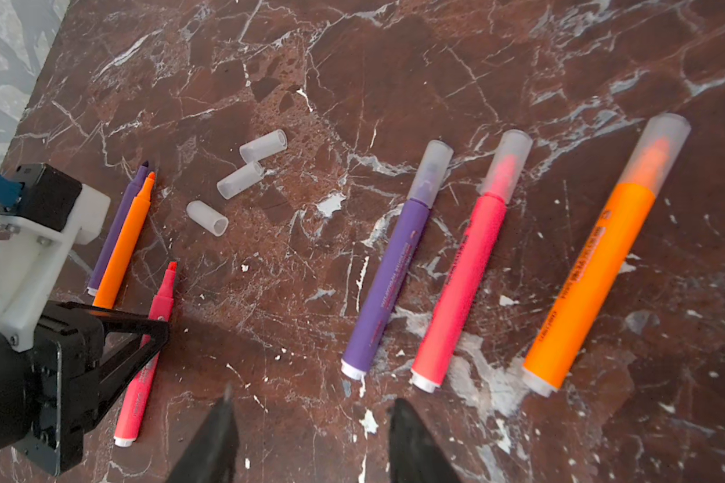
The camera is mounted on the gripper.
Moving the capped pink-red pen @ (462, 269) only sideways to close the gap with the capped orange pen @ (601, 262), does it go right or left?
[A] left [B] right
B

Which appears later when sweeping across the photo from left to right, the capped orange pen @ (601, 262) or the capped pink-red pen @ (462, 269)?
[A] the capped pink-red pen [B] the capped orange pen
B

